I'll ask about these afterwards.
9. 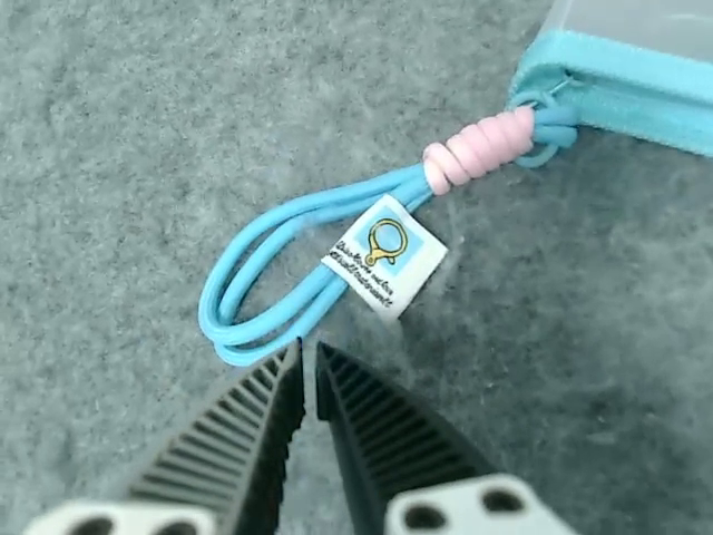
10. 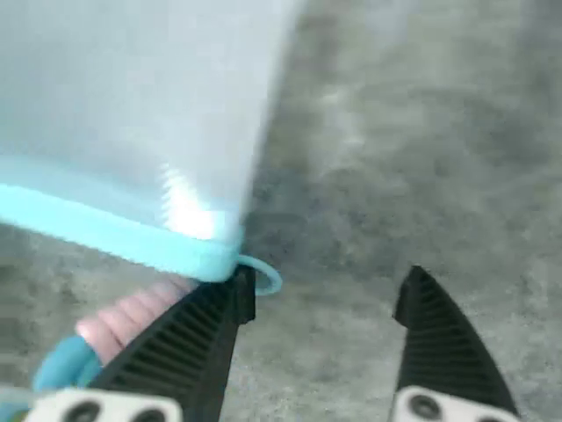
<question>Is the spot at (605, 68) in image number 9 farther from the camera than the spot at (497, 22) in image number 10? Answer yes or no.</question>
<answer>yes</answer>
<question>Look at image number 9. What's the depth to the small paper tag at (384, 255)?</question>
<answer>6.0 inches</answer>
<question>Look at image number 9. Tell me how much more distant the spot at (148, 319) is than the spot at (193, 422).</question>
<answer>2.9 inches</answer>
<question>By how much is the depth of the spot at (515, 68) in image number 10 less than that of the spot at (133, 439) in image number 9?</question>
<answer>1.8 inches</answer>
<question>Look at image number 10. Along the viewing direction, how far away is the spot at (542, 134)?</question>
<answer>4.7 inches</answer>
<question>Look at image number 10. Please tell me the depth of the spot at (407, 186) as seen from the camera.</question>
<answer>4.9 inches</answer>
